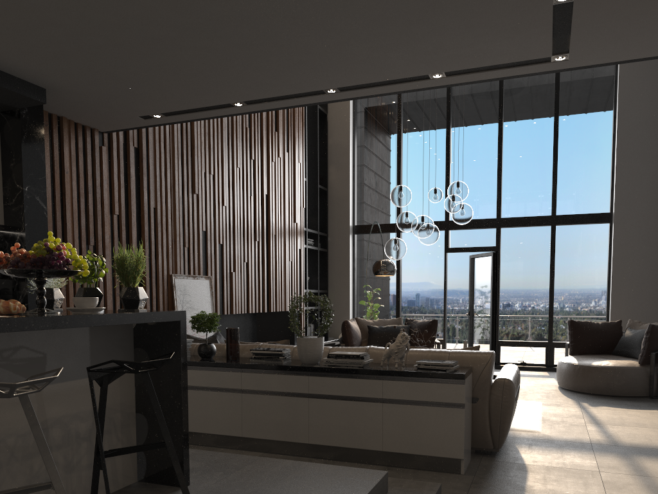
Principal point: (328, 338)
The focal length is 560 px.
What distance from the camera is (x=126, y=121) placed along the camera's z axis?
460 cm

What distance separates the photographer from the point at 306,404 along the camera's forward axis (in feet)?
13.9

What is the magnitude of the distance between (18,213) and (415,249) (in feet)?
23.4

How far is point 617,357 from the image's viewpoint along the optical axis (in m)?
7.42

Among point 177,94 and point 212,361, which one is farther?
point 212,361

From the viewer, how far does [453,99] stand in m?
9.62

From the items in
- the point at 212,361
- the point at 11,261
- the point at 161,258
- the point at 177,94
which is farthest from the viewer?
the point at 161,258

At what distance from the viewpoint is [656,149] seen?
8365 mm

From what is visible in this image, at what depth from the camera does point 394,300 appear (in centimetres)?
1024

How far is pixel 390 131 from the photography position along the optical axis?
33.0ft

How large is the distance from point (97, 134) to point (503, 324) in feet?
23.1

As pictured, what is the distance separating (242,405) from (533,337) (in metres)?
6.49

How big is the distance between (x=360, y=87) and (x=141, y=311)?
2.29 metres

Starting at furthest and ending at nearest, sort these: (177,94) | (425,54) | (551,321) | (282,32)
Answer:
(551,321) > (177,94) > (425,54) > (282,32)

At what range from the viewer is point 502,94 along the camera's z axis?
923 cm

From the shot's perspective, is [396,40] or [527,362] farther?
[527,362]

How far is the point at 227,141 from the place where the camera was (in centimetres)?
674

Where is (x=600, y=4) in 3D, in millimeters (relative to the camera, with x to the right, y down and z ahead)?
(1334, -1639, 2764)

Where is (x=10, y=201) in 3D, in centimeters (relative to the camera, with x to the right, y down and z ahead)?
(-230, -99, 406)

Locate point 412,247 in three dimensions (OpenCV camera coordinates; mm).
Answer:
(1488, -1621, 10059)

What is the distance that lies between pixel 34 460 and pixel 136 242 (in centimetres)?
330

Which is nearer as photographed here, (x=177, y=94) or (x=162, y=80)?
(x=162, y=80)

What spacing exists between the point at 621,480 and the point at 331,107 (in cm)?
841
